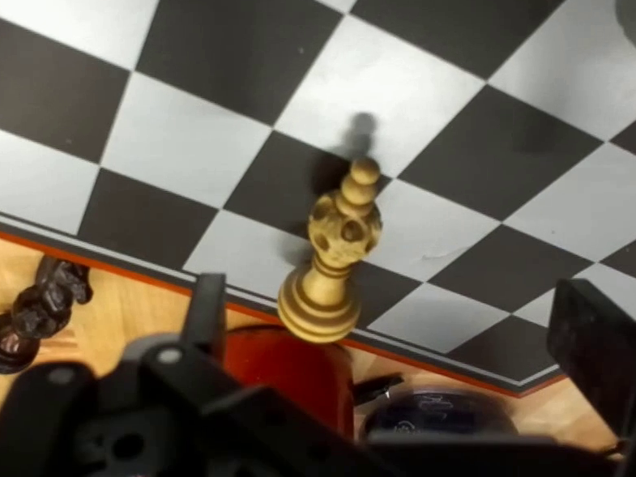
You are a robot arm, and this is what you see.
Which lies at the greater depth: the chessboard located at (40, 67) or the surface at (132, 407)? chessboard located at (40, 67)
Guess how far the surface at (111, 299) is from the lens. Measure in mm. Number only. 276
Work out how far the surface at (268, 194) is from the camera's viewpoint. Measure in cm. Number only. 18.2
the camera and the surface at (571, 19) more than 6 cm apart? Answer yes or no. yes
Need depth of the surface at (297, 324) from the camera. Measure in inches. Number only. 7.6
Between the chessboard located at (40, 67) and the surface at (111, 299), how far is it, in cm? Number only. 15.1
